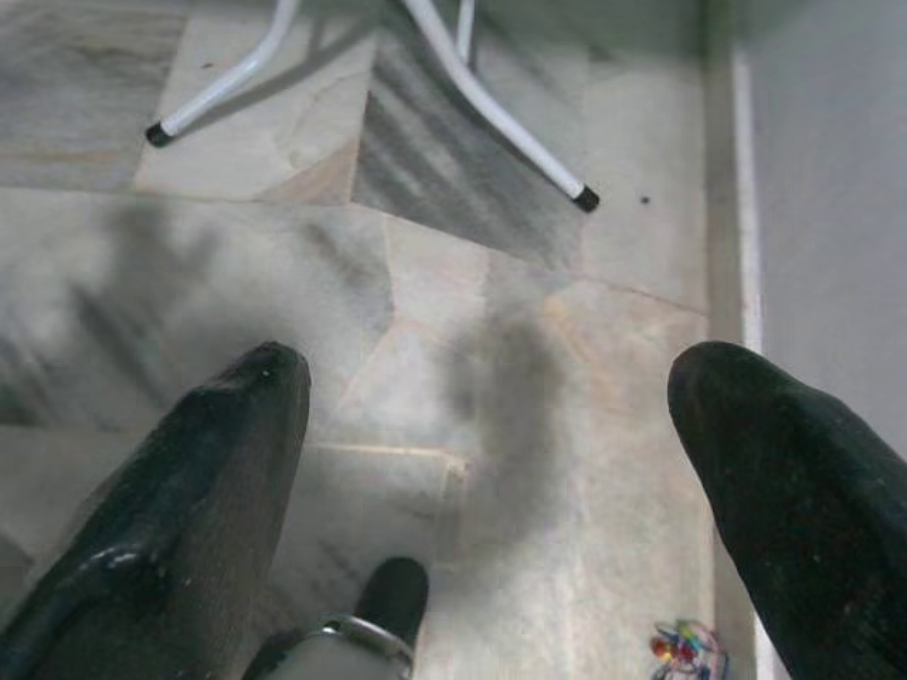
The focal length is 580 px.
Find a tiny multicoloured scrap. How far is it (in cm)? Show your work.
Location: (678, 649)
Edges: (651, 649), (723, 649)
Span in pixels = 723 - 651 = 72 px
True span ≈ 7.7 cm
Distance from the camera = focal length × true span / span in pixels = 580 × 7.7 / 72 = 62.0 cm
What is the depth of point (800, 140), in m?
0.62
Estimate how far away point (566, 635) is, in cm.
63.7
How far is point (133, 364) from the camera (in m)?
0.71
